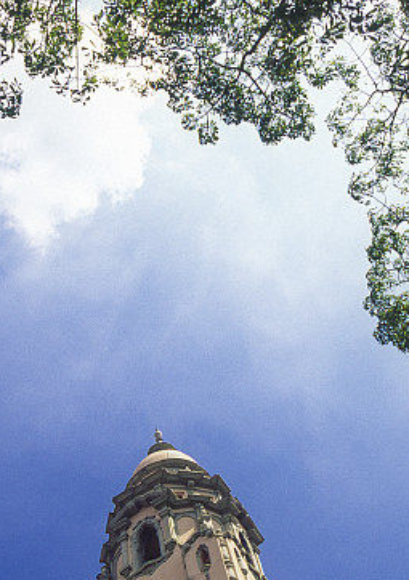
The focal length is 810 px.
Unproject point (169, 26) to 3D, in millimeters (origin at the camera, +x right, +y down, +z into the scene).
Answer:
(-436, -3354, 10952)

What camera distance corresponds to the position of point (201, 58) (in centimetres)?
1162

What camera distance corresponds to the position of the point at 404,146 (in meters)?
12.1

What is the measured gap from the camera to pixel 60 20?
11309 millimetres

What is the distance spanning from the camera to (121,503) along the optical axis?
84.1ft

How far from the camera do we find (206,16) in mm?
10991

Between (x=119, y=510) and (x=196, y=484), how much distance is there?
101 inches

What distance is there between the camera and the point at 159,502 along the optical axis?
24313mm

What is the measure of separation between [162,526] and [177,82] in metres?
14.9

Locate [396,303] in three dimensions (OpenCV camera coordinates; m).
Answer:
(2.68, 0.20, 11.23)

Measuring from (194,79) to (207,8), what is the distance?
1060mm

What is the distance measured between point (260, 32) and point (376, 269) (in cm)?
359

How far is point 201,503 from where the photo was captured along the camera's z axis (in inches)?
951

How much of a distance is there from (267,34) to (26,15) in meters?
3.08

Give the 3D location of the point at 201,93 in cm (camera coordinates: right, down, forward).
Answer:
(-3, -270, 1173)

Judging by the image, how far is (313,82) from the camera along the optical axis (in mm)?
11626

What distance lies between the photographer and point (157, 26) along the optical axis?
1101cm
